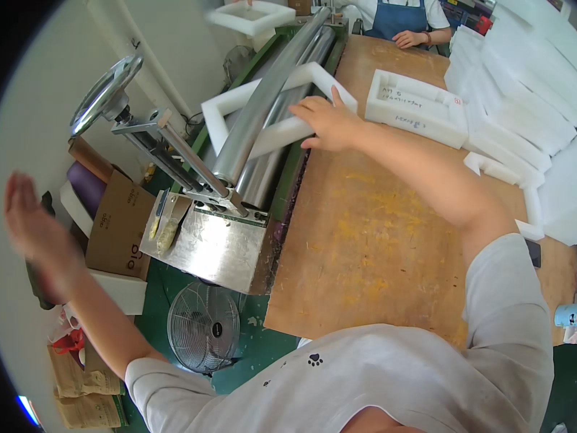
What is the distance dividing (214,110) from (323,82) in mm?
262

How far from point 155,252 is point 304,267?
33.0cm

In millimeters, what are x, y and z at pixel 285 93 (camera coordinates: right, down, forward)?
(-17, -317, 509)

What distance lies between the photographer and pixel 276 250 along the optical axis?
478 mm

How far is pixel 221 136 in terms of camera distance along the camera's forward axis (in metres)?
0.414

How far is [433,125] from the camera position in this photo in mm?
467

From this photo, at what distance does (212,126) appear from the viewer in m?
0.422

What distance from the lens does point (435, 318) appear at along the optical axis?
0.361 meters

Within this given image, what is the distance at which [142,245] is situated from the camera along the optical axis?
0.424 m

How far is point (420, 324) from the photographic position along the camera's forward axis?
364 mm

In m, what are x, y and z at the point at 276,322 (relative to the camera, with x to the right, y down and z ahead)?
(-0.029, 0.217, 0.421)

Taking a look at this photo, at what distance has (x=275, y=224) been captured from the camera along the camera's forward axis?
17.13 inches

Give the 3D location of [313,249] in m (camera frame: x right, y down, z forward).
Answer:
(0.053, 0.070, 0.461)

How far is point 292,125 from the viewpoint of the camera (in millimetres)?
421
